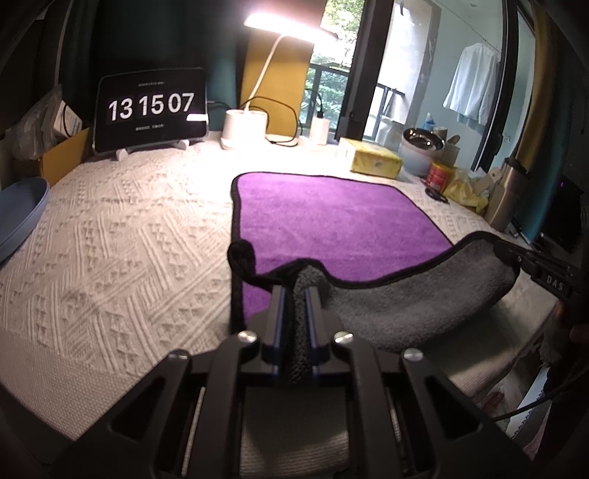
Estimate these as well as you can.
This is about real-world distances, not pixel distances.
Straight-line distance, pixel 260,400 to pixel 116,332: 10.5cm.
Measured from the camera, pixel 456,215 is 36.7cm away.
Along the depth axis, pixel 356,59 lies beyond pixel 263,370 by 44.4cm.
